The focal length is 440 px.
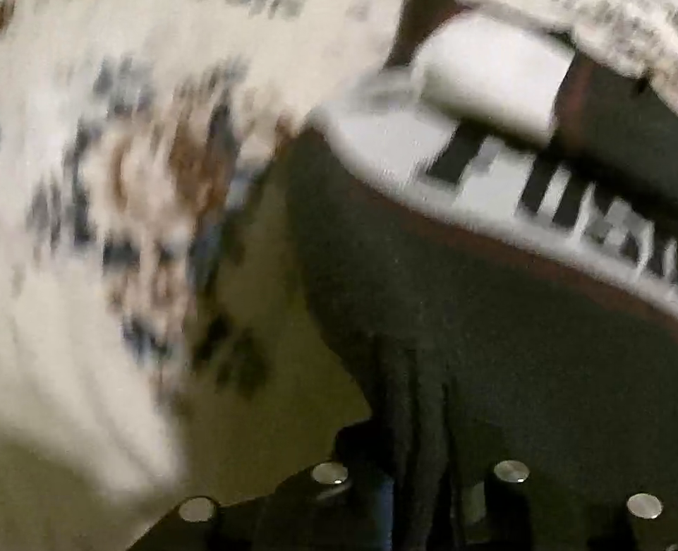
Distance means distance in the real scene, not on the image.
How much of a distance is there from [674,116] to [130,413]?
612 millimetres

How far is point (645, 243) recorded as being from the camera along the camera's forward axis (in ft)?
0.932

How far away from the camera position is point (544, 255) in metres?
0.249

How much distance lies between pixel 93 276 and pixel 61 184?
0.071m

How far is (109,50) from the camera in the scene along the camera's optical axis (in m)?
0.276

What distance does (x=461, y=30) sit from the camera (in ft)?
1.119

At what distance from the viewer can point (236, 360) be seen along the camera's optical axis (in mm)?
200

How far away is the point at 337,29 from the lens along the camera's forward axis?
0.336 metres

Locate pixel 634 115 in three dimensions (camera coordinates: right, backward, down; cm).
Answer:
(29.9, -34.8, -16.9)

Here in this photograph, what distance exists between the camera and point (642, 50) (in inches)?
21.45

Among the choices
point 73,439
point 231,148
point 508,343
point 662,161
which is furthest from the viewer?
point 662,161

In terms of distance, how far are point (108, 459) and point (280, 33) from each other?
12.77 inches

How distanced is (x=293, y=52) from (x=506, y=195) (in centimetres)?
19.8

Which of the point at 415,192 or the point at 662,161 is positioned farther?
the point at 662,161

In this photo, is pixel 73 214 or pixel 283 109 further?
pixel 283 109

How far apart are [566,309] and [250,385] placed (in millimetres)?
182

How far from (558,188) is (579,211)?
0.076ft

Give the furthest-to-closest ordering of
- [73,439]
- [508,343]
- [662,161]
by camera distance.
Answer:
[662,161] → [508,343] → [73,439]

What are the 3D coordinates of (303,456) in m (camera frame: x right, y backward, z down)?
(-0.018, -0.185, 0.082)

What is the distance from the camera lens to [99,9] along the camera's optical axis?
0.971 ft

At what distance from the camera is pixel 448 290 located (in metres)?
0.220

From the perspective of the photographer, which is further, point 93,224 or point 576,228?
point 576,228

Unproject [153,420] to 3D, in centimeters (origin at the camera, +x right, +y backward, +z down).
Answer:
(-8.7, -17.9, 6.5)
